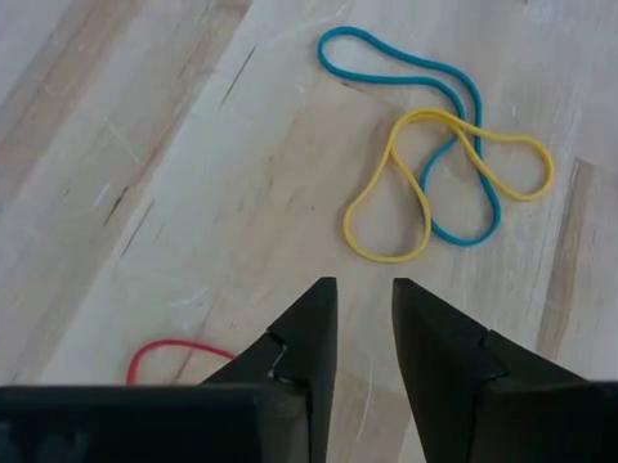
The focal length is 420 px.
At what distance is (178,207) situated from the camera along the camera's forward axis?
17.7 centimetres

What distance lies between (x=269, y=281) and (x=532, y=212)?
0.409ft

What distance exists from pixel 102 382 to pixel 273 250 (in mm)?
79

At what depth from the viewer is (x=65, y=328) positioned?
16.0 centimetres

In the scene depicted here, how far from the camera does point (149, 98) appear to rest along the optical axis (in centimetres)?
18.9

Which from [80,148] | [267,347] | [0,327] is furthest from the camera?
[80,148]

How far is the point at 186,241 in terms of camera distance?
17.3 cm

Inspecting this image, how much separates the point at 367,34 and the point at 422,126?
0.182 ft

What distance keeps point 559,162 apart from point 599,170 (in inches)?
0.85

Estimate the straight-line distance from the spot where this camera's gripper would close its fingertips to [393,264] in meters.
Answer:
0.07

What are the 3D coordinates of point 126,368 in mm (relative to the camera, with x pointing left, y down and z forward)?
(67, 51, 158)

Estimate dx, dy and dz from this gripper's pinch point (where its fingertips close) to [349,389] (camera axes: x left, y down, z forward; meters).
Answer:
(0.001, 0.043, 0.053)

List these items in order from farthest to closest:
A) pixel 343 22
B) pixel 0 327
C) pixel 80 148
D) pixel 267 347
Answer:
1. pixel 343 22
2. pixel 80 148
3. pixel 0 327
4. pixel 267 347

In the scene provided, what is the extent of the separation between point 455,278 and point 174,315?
4.58 inches

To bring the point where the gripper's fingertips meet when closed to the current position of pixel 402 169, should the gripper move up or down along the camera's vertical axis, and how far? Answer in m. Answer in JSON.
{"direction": "up", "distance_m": 0.047}

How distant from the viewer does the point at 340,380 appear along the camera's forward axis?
163 mm

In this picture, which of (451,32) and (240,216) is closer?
(240,216)

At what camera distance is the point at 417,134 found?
195mm

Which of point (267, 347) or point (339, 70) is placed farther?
point (339, 70)

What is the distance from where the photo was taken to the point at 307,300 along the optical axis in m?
0.09

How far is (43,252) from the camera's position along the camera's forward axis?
0.550 feet

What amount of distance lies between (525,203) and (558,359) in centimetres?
7.0

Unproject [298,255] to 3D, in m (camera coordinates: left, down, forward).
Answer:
(0.004, 0.010, 0.175)

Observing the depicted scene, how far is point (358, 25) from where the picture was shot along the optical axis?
21.0 cm

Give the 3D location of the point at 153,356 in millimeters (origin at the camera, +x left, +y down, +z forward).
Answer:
(58, 47, 160)

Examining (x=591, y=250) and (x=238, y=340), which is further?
(x=591, y=250)

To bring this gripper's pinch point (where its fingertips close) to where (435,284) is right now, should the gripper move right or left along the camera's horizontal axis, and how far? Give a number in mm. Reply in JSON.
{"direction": "right", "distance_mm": 37}
